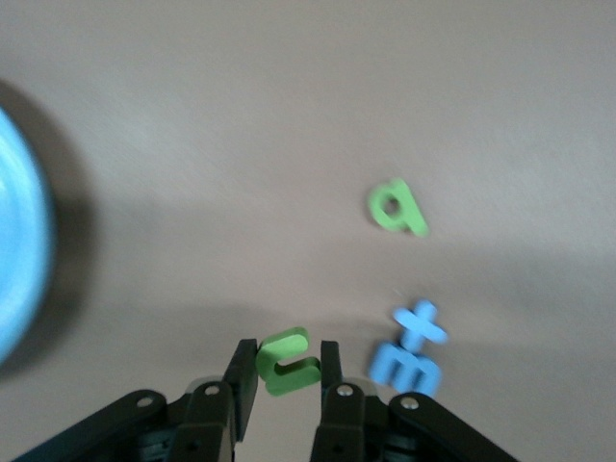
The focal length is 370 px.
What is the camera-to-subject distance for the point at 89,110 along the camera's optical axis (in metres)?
0.213

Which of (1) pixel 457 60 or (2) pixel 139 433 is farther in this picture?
(1) pixel 457 60

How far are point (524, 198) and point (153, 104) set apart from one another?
217mm

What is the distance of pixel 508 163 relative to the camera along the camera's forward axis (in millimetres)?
208

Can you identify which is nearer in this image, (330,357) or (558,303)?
(330,357)

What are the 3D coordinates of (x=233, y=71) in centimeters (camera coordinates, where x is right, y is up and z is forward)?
(-4.4, 9.2, 20.9)

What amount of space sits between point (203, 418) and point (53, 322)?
17.6 centimetres

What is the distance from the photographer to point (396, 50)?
0.674ft

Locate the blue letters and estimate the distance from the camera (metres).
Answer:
(409,349), 0.210 metres

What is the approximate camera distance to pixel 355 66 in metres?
0.207

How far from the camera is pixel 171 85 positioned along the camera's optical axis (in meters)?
0.211

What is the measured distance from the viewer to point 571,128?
0.674ft

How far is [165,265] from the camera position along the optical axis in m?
0.218

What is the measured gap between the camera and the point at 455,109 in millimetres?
207

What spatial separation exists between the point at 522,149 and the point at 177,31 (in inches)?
8.07

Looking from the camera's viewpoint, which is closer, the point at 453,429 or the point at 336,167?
the point at 453,429

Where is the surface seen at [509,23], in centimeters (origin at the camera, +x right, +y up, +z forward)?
(10.9, 11.6, 20.3)

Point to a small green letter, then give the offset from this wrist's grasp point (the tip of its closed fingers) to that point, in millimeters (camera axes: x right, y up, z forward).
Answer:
(272, 363), offset (-5, 10, -11)

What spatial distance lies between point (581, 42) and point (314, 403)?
0.253 meters
